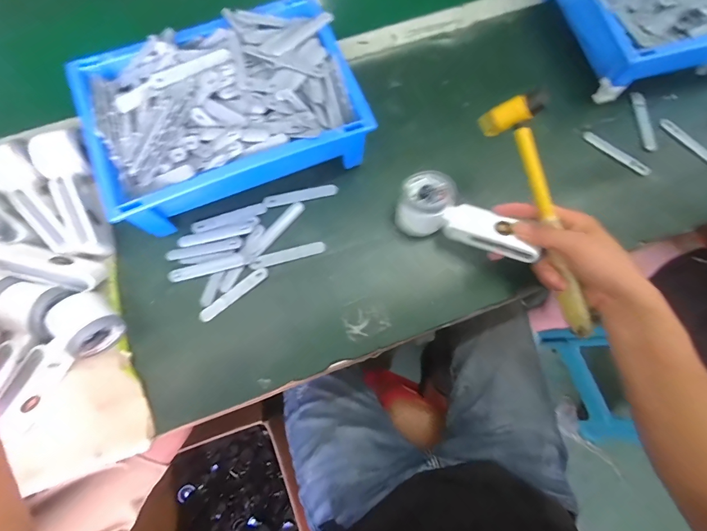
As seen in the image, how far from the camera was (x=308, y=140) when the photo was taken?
399 millimetres

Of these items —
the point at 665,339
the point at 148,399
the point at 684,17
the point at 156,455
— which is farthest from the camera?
the point at 156,455

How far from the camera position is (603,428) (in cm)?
101.7

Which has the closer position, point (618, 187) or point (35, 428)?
point (35, 428)

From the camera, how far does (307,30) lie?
1.450 ft

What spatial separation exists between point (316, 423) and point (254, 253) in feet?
0.968

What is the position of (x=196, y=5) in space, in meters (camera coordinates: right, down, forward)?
(-0.554, -0.914, 1.266)

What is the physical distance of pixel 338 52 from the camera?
427 millimetres

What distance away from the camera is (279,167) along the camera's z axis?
465mm

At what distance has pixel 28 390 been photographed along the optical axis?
38.2cm

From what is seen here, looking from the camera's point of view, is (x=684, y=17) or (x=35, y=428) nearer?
(x=35, y=428)

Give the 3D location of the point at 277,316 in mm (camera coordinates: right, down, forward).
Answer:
(-92, 62, 435)

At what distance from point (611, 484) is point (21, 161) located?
1.464 metres

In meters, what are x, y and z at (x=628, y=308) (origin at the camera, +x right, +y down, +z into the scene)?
(0.280, 0.044, 0.367)

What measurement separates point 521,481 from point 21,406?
0.600m

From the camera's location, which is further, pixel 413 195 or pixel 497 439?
pixel 497 439

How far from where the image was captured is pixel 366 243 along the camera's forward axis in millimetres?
462

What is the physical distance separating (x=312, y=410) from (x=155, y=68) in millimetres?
526

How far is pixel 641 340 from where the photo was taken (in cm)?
36.9

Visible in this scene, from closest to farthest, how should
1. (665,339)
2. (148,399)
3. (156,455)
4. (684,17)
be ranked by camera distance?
(665,339)
(148,399)
(684,17)
(156,455)

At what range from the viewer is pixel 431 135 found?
50.1 centimetres

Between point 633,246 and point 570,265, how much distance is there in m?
0.161

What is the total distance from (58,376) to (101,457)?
0.099 metres
